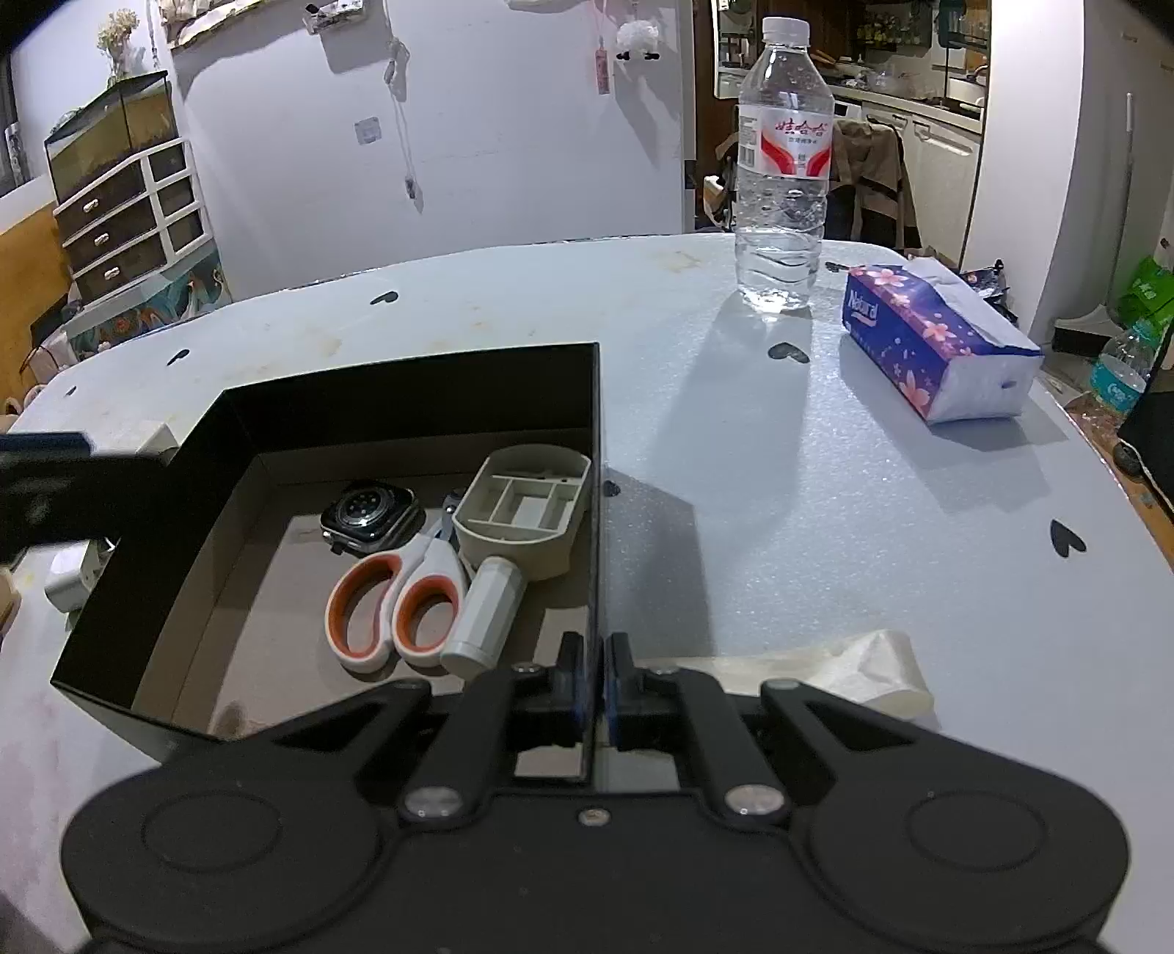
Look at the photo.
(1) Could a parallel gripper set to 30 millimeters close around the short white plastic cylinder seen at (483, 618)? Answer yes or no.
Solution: Yes
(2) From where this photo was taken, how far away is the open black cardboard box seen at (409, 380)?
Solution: I'd estimate 22.9 centimeters.
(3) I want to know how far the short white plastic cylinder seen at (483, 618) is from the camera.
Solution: The depth is 18.5 centimeters.
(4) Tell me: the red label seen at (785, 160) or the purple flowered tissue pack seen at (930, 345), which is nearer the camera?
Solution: The purple flowered tissue pack.
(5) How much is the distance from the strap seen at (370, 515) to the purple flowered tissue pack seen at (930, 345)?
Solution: Looks like 30.0 centimeters.
